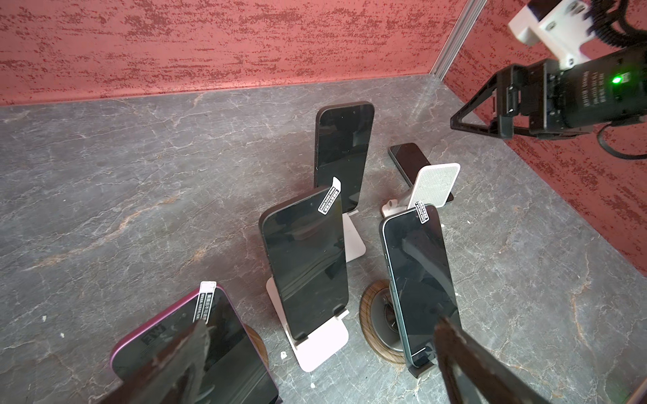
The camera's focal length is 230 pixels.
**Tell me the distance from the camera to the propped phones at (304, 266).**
0.199 meters

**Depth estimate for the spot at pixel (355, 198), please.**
0.327 meters

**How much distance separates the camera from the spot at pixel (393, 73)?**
0.695 meters

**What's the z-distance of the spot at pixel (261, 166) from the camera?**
0.405 meters

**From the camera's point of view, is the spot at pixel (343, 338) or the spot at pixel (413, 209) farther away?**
the spot at pixel (343, 338)

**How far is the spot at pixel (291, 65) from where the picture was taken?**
0.551 meters

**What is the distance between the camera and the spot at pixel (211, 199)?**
0.354 meters

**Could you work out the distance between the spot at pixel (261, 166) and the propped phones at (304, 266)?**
0.251 meters

